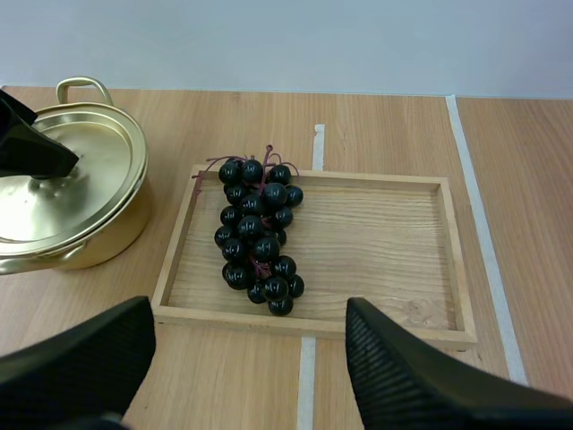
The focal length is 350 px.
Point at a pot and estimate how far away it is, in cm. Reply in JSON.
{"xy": [76, 203], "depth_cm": 28.6}
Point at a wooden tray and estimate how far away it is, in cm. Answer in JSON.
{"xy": [374, 237], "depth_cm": 33.0}
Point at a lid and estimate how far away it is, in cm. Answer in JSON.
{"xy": [47, 214], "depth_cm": 28.0}
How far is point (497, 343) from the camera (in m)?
0.28
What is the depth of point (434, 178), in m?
0.34
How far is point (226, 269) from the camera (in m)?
0.28
